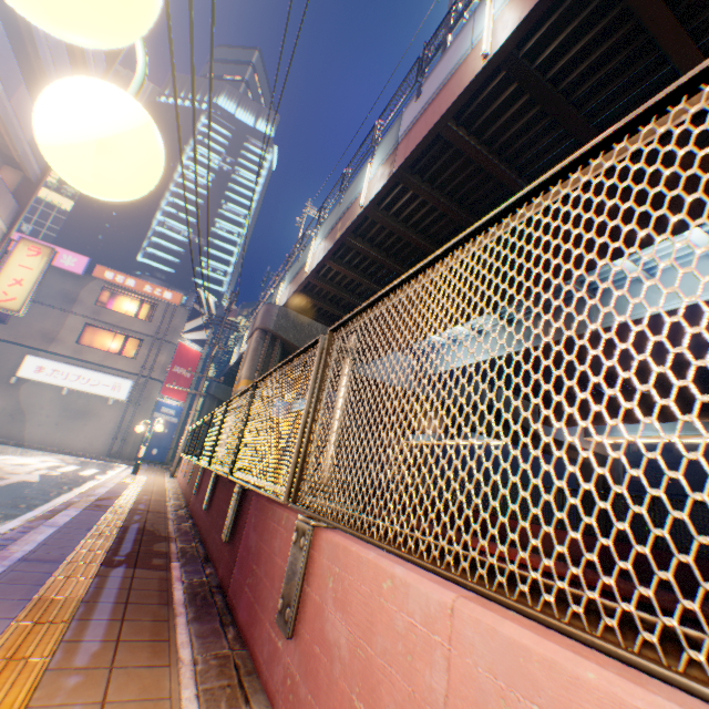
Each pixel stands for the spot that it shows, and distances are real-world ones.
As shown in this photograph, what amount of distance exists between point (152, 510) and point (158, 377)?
21.2 metres

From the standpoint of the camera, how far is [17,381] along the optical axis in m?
22.4

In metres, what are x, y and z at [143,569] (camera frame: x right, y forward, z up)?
(-2.32, 3.89, -2.37)

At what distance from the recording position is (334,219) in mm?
14180

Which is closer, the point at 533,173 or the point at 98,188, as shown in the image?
the point at 98,188

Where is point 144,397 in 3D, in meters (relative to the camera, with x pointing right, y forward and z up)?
(-15.02, 25.36, -3.05)

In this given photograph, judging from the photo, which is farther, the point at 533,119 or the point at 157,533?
the point at 533,119

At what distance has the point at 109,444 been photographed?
78.1 feet

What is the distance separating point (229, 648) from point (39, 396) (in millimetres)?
27943

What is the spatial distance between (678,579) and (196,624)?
11172 millimetres

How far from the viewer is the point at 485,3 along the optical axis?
7.63 m

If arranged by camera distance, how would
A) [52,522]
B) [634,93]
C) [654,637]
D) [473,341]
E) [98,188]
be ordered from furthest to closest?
[473,341] > [634,93] > [52,522] > [98,188] > [654,637]

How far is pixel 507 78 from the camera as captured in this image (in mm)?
7406

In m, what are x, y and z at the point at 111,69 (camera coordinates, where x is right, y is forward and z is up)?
(-13.22, 19.27, 15.50)

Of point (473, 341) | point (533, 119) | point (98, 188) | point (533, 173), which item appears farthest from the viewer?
point (473, 341)

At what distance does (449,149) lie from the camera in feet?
29.9

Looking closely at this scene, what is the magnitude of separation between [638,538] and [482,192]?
33.7 feet

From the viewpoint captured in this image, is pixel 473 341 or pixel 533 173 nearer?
pixel 533 173

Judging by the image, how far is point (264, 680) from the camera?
2.18 meters

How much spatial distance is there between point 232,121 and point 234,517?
261 feet

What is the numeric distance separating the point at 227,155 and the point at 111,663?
75249mm

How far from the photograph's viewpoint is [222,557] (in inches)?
161

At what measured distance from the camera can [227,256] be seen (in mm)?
59562
